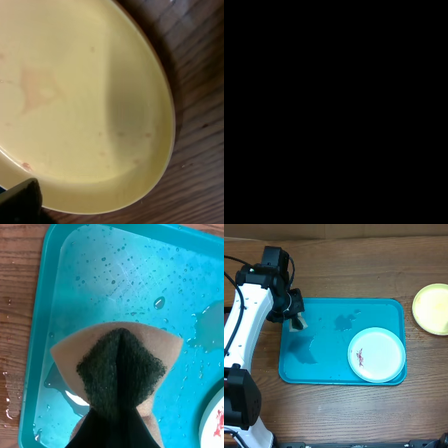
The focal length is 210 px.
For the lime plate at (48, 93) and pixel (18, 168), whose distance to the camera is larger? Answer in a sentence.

I think pixel (18, 168).

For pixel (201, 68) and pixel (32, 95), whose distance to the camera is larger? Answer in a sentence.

I think pixel (32, 95).

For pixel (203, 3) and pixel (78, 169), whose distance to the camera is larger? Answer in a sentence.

I think pixel (78, 169).

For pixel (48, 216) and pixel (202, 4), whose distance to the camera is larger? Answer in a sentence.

I think pixel (48, 216).

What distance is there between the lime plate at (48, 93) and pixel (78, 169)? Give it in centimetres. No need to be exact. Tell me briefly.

Roughly 7 cm.

